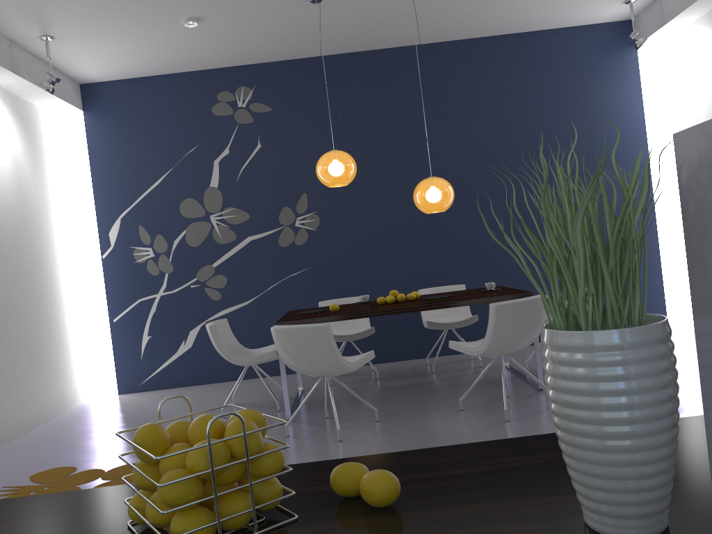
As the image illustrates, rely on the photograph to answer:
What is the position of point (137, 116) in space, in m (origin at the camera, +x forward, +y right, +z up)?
(6.88, -2.44, 1.68)

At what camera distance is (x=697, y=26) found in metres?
6.23

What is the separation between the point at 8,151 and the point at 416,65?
425 cm

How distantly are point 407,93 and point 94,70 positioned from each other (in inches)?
132

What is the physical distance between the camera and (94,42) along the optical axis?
18.9ft

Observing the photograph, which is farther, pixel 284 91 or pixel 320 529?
pixel 284 91

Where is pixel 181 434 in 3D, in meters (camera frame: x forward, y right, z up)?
(0.92, -0.26, -0.25)

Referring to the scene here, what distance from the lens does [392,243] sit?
272 inches

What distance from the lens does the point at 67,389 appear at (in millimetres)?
6381

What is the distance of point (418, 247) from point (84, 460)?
13.1 ft

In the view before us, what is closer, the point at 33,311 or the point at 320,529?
the point at 320,529

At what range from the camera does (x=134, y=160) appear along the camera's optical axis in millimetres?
6891

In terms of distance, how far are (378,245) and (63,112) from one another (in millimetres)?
3795

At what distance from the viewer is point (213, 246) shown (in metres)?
6.91

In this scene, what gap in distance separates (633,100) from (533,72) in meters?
1.16

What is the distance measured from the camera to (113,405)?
251 inches

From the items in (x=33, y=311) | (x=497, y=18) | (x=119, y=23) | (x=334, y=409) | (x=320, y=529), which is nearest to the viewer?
(x=320, y=529)

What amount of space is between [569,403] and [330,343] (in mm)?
3472

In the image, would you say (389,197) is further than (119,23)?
Yes

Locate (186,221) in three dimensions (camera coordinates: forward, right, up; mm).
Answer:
(6902, -1895, 510)

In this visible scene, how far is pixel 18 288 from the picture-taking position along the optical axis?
5.69m

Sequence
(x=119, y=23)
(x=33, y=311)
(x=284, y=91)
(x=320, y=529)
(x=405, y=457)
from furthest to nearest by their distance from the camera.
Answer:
1. (x=284, y=91)
2. (x=33, y=311)
3. (x=119, y=23)
4. (x=405, y=457)
5. (x=320, y=529)

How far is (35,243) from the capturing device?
6.10 metres
